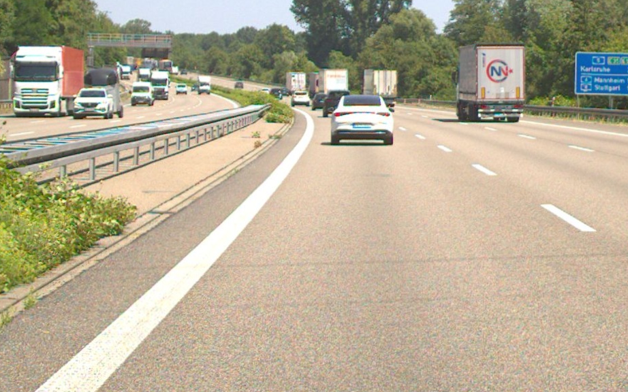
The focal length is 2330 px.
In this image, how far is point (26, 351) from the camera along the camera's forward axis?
1357 cm

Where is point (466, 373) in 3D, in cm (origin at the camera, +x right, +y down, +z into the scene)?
(82, 95, 1256)

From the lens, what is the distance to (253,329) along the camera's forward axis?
14.9m

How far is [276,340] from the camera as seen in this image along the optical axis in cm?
1431

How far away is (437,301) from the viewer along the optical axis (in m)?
16.9

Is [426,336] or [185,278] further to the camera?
[185,278]

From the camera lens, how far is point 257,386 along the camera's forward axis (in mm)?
12027

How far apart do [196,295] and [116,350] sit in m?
3.54

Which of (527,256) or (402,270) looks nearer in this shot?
(402,270)

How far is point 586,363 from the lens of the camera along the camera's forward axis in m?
13.0

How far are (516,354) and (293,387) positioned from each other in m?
1.97

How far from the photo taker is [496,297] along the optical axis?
17.2m

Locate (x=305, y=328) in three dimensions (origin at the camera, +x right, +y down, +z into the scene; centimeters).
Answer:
(-5, 84, 1495)

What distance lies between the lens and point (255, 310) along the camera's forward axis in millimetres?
16050

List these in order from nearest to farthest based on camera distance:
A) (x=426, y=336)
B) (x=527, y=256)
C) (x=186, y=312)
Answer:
(x=426, y=336) < (x=186, y=312) < (x=527, y=256)

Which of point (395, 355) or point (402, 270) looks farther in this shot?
point (402, 270)

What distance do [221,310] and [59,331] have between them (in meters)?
1.61

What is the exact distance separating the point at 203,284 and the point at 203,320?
2.63 meters

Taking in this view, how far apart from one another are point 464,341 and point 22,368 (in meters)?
2.87

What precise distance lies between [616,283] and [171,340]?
5.30m

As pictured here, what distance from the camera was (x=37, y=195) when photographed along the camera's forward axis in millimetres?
22188

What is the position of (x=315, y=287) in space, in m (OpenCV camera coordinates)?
(0.01, 0.70, 17.99)

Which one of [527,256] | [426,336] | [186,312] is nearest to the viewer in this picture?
[426,336]
